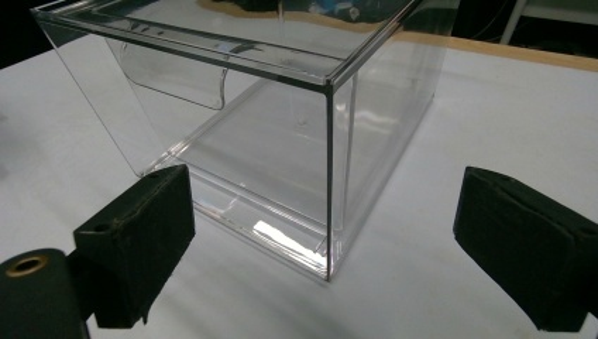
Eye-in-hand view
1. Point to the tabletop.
(494,106)
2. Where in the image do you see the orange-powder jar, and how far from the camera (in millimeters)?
I don't see the orange-powder jar anywhere in the frame.
